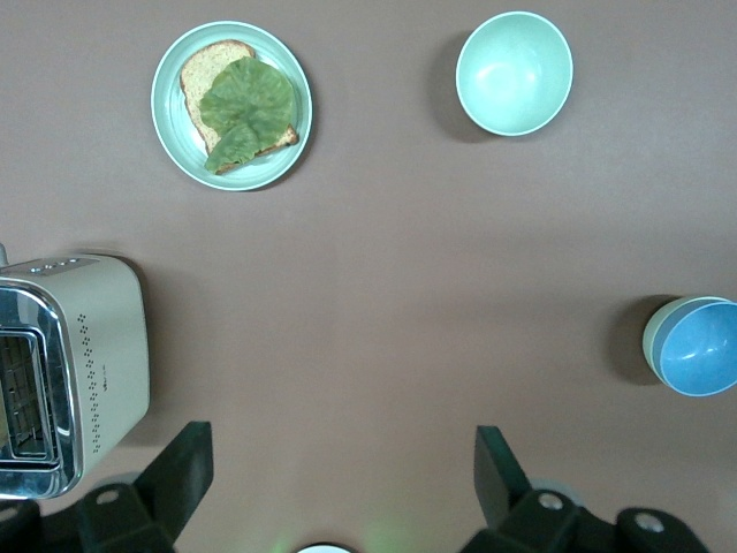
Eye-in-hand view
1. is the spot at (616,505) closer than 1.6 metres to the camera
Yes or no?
Yes
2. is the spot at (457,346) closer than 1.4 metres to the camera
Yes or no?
Yes
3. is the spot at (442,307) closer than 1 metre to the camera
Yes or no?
Yes
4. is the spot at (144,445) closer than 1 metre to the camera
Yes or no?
Yes
